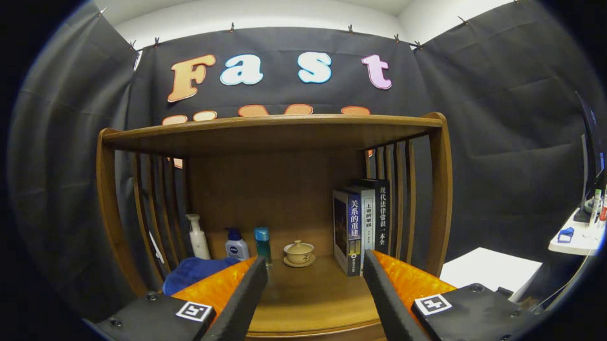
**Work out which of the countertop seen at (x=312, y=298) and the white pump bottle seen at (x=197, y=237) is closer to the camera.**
the countertop

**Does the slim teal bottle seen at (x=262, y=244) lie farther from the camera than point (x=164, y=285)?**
yes

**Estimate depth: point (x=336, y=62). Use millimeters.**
approximately 1021 mm

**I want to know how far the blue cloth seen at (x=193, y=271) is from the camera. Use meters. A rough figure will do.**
approximately 0.38 m

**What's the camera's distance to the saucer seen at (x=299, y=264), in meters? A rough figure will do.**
approximately 0.52 m

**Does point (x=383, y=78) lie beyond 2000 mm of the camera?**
no

